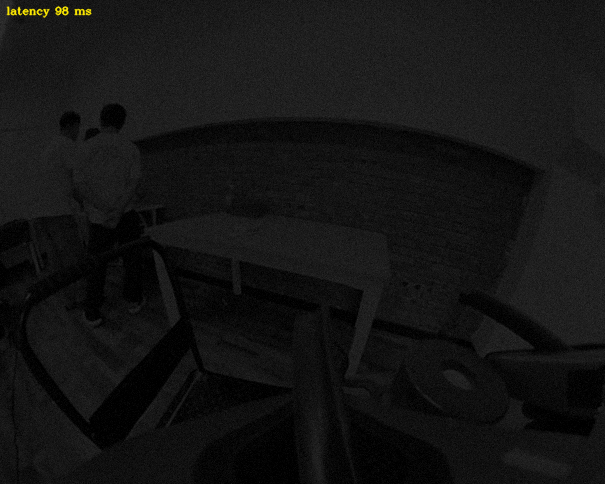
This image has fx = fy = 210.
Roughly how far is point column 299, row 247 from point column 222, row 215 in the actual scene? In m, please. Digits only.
0.84
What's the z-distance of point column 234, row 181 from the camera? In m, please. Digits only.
1.69
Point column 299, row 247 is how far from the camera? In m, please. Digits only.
0.86
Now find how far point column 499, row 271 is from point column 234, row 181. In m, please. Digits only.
2.08
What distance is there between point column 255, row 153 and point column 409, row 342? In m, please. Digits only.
1.85
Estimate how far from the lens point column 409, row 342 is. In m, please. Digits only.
1.39
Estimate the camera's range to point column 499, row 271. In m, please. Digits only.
1.14
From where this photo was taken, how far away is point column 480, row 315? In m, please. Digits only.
1.22
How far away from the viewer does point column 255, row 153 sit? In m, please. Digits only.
1.58
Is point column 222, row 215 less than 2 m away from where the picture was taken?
Yes.
